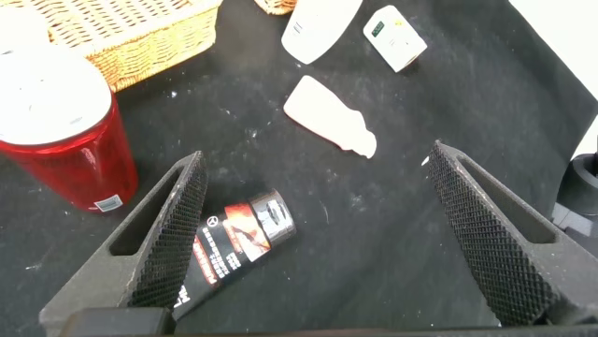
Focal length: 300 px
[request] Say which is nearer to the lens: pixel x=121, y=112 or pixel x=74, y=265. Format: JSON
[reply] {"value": "pixel x=74, y=265"}
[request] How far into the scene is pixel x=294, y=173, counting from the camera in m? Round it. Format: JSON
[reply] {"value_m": 0.33}
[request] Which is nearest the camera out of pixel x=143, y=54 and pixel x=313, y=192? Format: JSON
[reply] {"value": "pixel x=143, y=54"}
